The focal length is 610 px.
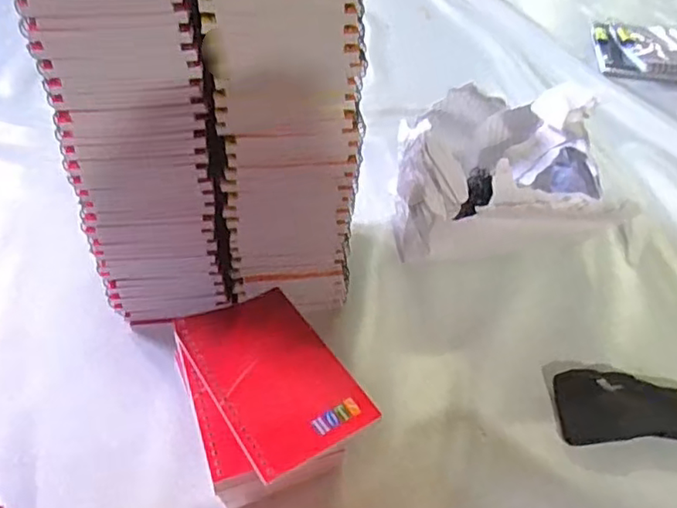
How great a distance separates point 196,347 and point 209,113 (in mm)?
152

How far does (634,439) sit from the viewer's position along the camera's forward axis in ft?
1.39

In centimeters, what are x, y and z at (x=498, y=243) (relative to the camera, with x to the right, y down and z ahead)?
(13.2, -0.8, 49.6)

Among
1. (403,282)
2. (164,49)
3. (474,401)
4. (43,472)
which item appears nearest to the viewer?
(164,49)

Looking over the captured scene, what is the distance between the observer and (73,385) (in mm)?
457

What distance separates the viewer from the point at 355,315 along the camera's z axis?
52.9cm

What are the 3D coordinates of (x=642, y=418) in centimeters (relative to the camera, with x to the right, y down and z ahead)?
(21.8, 11.8, 43.1)

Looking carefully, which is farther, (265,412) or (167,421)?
(167,421)

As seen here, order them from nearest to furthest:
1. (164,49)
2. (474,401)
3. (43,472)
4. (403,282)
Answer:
(164,49)
(43,472)
(474,401)
(403,282)

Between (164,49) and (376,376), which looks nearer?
(164,49)

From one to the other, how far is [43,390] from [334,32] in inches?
12.98

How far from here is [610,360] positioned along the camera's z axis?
1.570 feet

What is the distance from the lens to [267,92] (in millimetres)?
371

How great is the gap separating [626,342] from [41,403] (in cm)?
45.5

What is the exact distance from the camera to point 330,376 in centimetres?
38.9

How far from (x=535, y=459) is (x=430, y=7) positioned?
0.75 meters

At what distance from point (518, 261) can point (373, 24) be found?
1.781ft

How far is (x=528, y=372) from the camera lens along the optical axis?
1.544 feet

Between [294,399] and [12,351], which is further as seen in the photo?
[12,351]

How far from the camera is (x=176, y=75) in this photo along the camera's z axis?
1.193 feet

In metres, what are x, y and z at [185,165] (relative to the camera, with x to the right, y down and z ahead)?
(-0.102, -0.059, 0.406)

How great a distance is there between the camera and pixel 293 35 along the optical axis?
346 millimetres

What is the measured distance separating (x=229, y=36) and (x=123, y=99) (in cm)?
7.9
